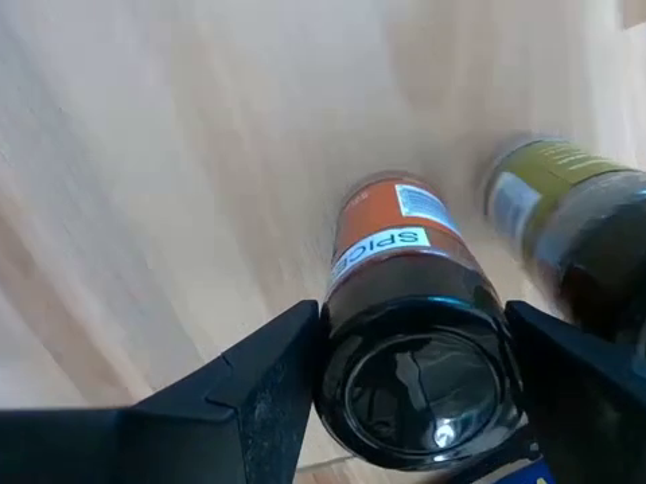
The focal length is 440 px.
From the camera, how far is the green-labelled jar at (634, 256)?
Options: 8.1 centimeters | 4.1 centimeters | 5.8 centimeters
8.1 centimeters
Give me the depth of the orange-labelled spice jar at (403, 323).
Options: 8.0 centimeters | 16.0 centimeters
8.0 centimeters
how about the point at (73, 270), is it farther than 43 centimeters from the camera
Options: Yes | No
No
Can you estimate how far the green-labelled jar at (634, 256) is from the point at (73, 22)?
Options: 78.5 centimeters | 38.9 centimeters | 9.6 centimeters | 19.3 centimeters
19.3 centimeters
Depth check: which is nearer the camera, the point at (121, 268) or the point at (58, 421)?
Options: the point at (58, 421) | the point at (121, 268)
the point at (58, 421)
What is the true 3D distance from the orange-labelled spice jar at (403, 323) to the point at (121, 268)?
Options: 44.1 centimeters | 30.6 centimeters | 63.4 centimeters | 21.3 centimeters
21.3 centimeters
